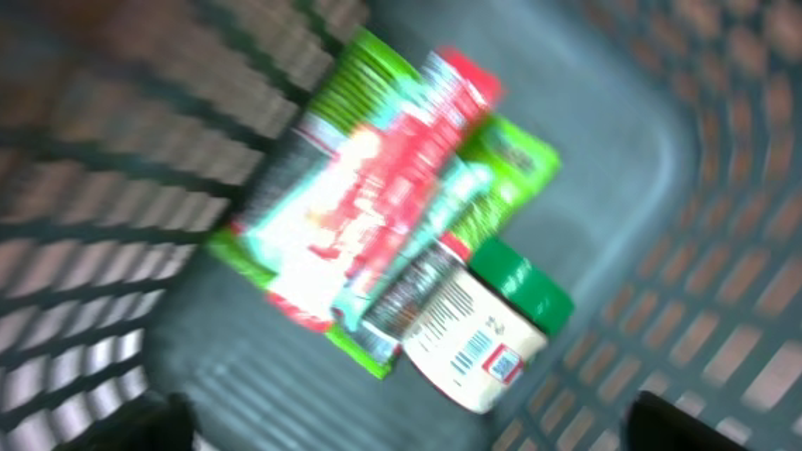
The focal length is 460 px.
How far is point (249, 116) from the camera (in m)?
0.244
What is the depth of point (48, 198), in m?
0.175
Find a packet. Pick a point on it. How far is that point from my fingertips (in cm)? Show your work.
Where the fingertips would meet: pixel (407, 416), depth ≈ 9.5 cm
Packet: pixel (377, 181), depth ≈ 23.0 cm
Ahead = object depth - fingertip depth = 23.0 - 9.5 = 13.5 cm
Right of the fingertips ≈ -1.6 cm
Down from the fingertips ≈ -7.1 cm
Total distance = √(ahead² + right² + down²) = √(13.5² + (-1.6)² + (-7.1)²) = 15.3 cm
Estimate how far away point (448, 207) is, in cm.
26.8
